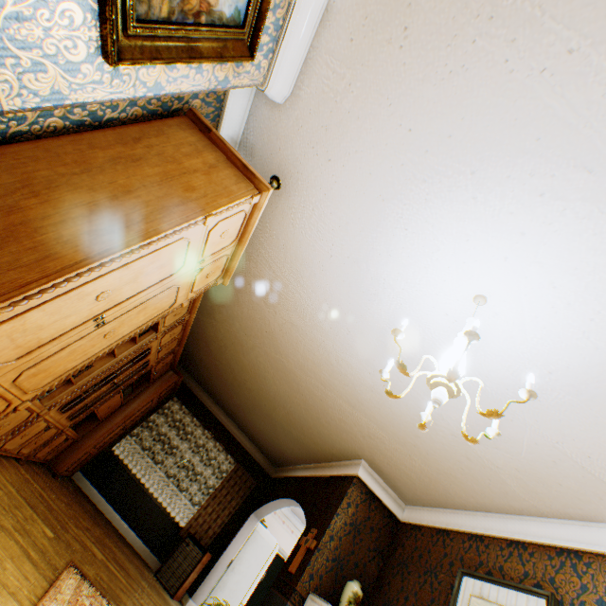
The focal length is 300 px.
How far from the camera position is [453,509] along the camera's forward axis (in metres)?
4.34

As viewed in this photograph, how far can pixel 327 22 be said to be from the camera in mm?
2111

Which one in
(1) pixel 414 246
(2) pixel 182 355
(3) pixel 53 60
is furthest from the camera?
(2) pixel 182 355

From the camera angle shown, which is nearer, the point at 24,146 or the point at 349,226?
the point at 24,146

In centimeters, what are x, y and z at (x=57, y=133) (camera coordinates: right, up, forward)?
(-153, 106, 188)

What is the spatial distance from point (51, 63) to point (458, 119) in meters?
2.21

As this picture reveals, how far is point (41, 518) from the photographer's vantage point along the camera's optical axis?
3.11 m

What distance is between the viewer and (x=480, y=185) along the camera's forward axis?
2.09 meters

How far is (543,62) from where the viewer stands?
5.32 ft

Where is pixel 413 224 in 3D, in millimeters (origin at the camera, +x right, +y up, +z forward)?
(914, 647, 2510)

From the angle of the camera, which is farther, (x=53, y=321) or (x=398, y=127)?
(x=398, y=127)

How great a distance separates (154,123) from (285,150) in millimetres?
1121

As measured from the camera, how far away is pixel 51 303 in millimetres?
1575

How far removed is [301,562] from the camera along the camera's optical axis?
14.4 feet

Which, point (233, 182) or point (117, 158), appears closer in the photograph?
point (117, 158)

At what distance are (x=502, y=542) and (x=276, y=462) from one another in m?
5.65

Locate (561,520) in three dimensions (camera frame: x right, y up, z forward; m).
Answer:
(2.76, -2.32, 3.24)

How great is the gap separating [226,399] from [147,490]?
8.79 ft

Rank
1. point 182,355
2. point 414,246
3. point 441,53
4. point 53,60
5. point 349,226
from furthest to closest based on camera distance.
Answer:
1. point 182,355
2. point 349,226
3. point 414,246
4. point 441,53
5. point 53,60

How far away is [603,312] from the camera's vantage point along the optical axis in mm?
2057

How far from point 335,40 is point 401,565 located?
624 centimetres

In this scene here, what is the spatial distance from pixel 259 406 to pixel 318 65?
609cm

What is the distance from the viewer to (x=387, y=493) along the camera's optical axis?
202 inches
